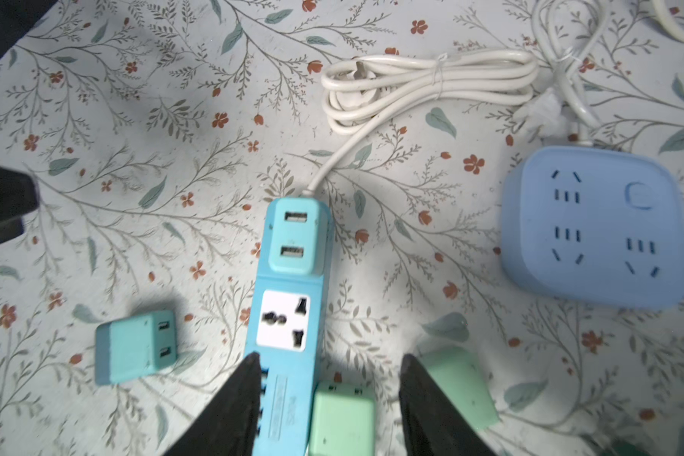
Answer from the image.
Q1. If this photo were mirrored by mistake, on which side of the blue socket cube seen at (594, 229) would the teal plug seen at (292, 237) appear, left or right?
(A) right (B) left
A1. A

Q2. In a mirrored copy of the camera image, which side of the blue socket cube seen at (594, 229) would the teal plug seen at (292, 237) appear on: left or right?
(A) right (B) left
A2. A

Q3. Moving your eyes upward from the bottom of the picture, which do you hit first: the loose green plug seen at (342, 418) or the blue socket cube seen at (594, 229)?
(A) the blue socket cube (B) the loose green plug
A3. B

